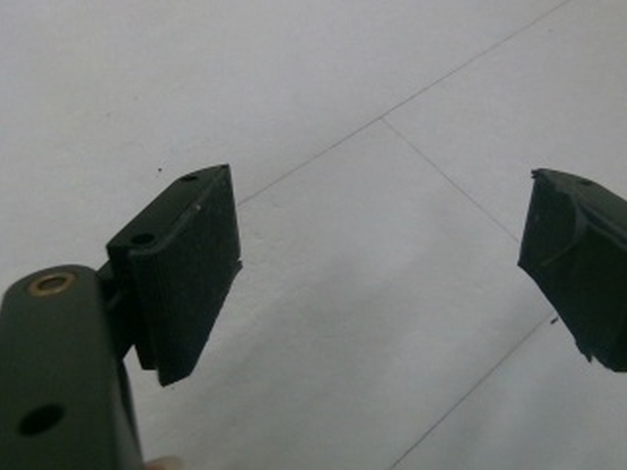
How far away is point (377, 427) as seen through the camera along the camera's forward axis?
118mm

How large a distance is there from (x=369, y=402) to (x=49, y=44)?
0.195m

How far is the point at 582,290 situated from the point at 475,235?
2.32 inches

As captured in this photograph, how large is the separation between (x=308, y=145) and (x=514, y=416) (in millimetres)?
111

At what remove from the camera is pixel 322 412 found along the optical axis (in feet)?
0.394

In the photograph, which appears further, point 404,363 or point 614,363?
point 404,363

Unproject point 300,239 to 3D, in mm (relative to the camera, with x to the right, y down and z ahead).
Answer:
(-4, 2, 145)

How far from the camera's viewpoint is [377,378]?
4.84 inches

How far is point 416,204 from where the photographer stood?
0.486 ft

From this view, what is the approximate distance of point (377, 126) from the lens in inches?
6.41

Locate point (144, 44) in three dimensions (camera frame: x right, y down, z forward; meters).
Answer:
(-0.072, -0.082, 0.187)

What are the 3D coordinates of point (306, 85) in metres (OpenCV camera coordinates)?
(-0.002, -0.060, 0.171)

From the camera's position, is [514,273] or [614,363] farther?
[514,273]

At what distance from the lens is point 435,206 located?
0.147m

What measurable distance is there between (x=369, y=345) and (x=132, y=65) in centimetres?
14.8

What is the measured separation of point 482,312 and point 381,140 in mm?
73

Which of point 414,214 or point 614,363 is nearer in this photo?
point 614,363

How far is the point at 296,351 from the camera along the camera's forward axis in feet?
0.419

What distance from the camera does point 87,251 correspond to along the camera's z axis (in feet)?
0.463

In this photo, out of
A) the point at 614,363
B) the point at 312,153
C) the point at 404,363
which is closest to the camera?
the point at 614,363

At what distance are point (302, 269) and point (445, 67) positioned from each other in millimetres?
105

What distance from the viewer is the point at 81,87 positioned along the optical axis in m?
0.177

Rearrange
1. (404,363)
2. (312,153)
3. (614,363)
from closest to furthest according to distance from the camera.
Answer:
(614,363) → (404,363) → (312,153)
